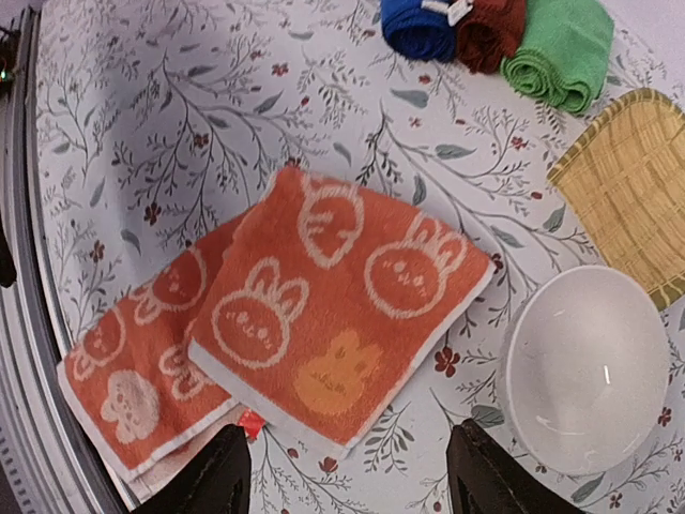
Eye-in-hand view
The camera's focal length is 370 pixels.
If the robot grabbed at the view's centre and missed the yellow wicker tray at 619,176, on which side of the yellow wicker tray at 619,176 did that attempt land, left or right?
Left
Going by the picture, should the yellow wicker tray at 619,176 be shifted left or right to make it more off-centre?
Right
